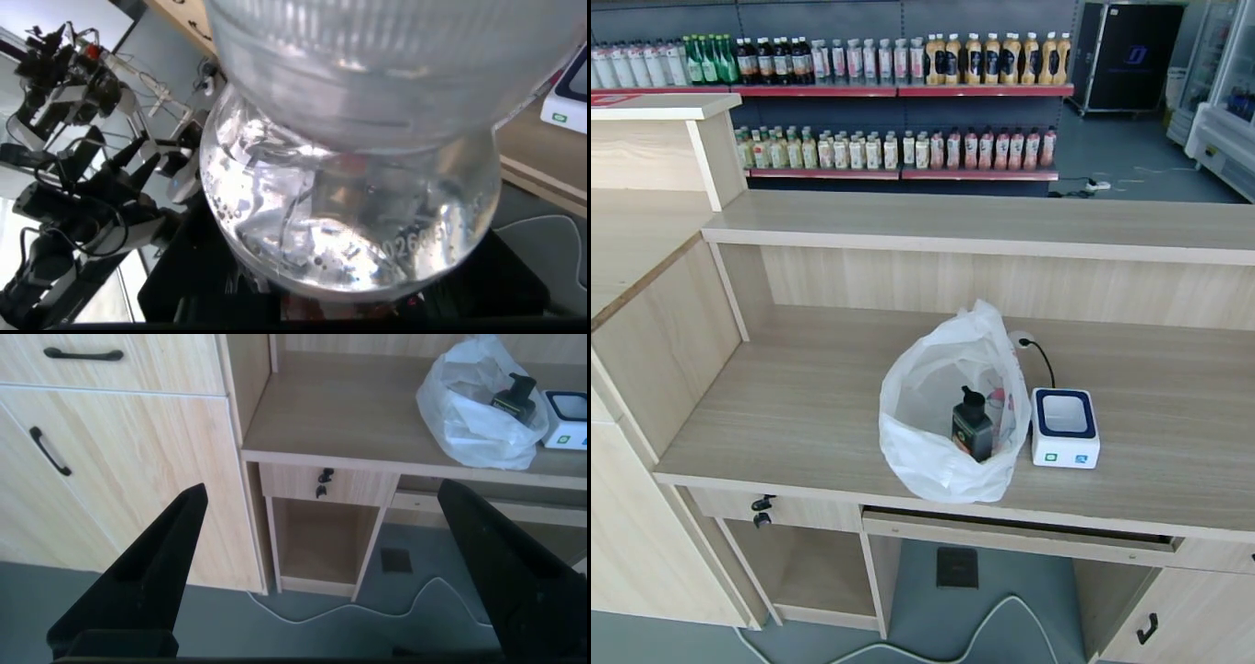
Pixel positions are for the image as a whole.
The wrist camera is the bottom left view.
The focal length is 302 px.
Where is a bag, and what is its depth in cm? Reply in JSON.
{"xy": [467, 407], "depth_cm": 49.8}
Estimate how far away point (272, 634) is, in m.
1.015
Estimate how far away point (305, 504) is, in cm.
119.3
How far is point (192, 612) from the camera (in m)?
1.056
